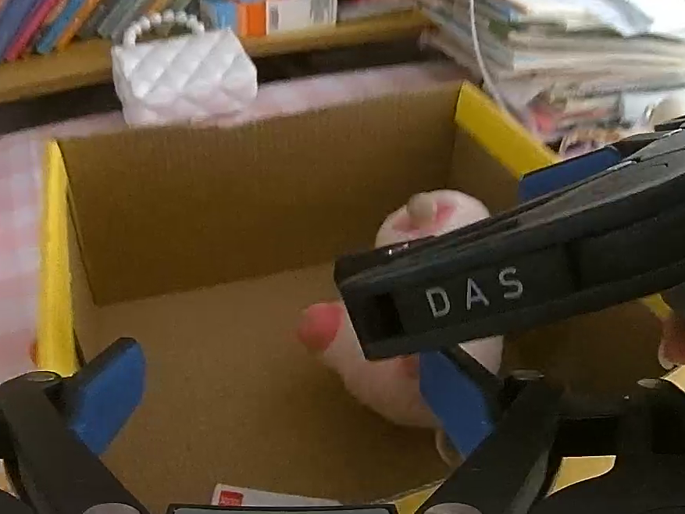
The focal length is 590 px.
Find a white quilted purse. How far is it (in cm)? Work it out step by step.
Pixel: (201, 74)
Opposite edges: (112, 74), (248, 56)
Span in the image = sqrt((248 - 112)^2 + (74 - 56)^2) = 137 px
Real span ≈ 12.7 cm
Distance from the camera = focal length * real span / span in the image = 590 * 12.7 / 137 = 54.7 cm
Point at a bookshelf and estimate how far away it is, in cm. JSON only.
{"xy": [84, 63], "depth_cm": 56.2}
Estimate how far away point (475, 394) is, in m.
0.100
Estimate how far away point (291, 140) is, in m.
0.314
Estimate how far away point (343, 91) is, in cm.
59.6
